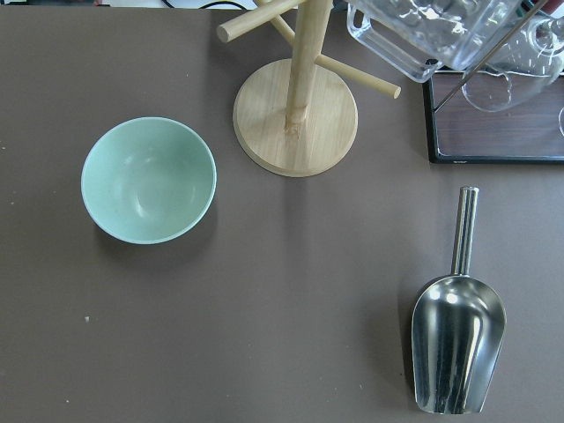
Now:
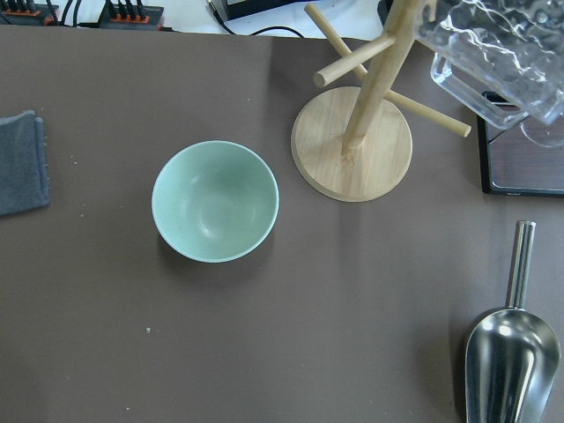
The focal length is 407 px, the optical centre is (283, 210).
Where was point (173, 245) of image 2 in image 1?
[105, 228]
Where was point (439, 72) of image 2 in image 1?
[357, 26]
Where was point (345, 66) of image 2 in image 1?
[254, 19]
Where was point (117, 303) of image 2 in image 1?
[53, 293]
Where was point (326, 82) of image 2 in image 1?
[230, 36]
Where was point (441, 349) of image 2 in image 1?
[390, 321]
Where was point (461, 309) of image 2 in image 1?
[409, 280]
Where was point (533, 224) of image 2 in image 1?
[476, 189]
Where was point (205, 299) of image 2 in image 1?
[147, 283]
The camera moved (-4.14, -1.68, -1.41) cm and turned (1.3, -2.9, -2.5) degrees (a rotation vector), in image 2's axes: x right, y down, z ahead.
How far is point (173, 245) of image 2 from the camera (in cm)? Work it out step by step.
Match in image 1: (105, 228)
Lens distortion: small
Without the rotation = (105, 228) rotated by (-1.3, 2.9, 2.5) degrees = (128, 230)
Parallax in x = 128 − 173 = -45 px
Pixels from centre = 128 − 283 = -155 px
Depth = (focal length × move right − pixels from centre × move ahead) / parallax = (407 × (-4.14) − (-155) × (-1.41)) / (-45) = (-1684.98 − 218.55) / (-45) = -1903.53 / (-45) = 42.3 cm
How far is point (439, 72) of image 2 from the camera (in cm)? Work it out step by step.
Match in image 1: (357, 26)
Lens distortion: small
Without the rotation = (357, 26) rotated by (-1.3, 2.9, 2.5) degrees = (385, 39)
Parallax in x = 385 − 439 = -54 px
Pixels from centre = 385 − 283 = 102 px
Depth = (focal length × move right − pixels from centre × move ahead) / parallax = (407 × (-4.14) − 102 × (-1.41)) / (-54) = (-1684.98 − (-143.82)) / (-54) = -1541.16 / (-54) = 28.5 cm
